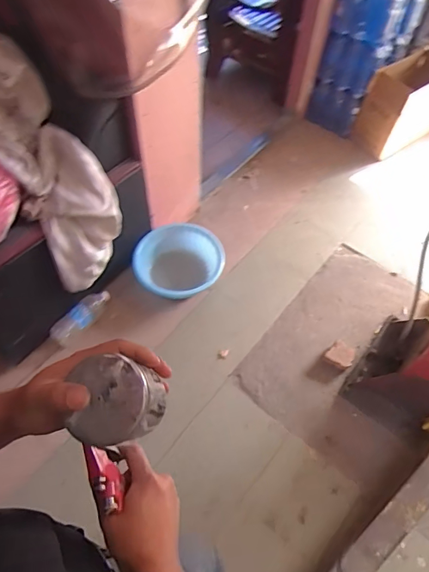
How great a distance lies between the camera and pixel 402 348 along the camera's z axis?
5.404 ft

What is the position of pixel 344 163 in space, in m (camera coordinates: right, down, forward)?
(0.703, -0.661, 2.316)

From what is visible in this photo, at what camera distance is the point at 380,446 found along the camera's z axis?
1.532 metres

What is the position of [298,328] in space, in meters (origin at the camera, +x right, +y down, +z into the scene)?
(0.348, 0.178, 1.784)

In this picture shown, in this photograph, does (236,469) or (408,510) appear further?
(236,469)

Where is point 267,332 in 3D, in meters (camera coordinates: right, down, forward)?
(0.220, 0.190, 1.772)

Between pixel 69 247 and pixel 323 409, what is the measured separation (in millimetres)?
1096

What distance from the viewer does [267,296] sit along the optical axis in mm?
1689

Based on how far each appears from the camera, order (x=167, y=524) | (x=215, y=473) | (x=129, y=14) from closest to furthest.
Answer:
1. (x=167, y=524)
2. (x=129, y=14)
3. (x=215, y=473)

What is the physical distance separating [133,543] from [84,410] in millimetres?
173

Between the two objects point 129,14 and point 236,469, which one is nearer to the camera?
point 129,14

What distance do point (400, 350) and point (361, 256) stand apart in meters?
0.525

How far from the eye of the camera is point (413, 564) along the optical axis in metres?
1.392

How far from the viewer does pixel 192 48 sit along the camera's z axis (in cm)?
130.9

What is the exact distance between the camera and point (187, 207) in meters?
1.938

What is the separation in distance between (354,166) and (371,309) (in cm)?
86.7

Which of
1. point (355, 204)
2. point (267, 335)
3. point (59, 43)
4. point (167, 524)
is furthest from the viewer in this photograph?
point (355, 204)

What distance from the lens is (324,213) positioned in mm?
2148

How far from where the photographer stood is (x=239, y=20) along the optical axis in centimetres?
236.6

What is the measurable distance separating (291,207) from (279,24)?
100.3 cm

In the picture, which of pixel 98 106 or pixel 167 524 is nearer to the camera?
pixel 167 524

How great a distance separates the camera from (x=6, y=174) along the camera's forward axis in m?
1.262

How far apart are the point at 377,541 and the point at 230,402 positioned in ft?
2.109
